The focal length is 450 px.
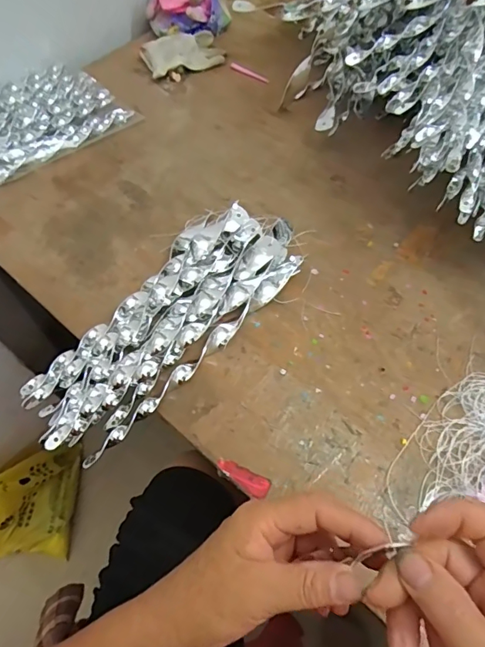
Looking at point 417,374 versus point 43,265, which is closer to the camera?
point 417,374

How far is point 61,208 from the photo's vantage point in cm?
56.3

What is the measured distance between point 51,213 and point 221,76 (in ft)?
1.22

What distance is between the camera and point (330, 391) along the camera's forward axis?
425 mm

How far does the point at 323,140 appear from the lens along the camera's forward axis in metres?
0.62

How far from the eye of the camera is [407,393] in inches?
16.67

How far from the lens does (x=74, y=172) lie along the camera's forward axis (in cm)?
60.7

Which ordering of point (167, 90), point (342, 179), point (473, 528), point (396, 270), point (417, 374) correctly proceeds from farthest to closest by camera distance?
point (167, 90), point (342, 179), point (396, 270), point (417, 374), point (473, 528)

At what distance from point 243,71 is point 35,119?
13.29 inches

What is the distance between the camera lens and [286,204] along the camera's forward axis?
1.844 feet

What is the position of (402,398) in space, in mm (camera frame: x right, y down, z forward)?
(150, 70, 421)

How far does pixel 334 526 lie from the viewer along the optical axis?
24.5 centimetres

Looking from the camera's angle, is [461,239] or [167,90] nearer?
[461,239]

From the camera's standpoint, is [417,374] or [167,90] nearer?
[417,374]

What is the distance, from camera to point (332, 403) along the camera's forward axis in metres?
0.42

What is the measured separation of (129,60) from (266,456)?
0.70 m

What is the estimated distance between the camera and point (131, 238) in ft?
1.76

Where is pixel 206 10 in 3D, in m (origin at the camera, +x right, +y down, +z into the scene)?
(-0.061, -0.533, 0.763)

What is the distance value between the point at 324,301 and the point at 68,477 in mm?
849

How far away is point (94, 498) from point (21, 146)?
81.5 centimetres

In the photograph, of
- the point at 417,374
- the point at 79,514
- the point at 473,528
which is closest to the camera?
the point at 473,528

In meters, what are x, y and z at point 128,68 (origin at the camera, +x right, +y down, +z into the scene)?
(-0.189, -0.423, 0.744)

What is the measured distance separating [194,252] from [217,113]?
0.32m
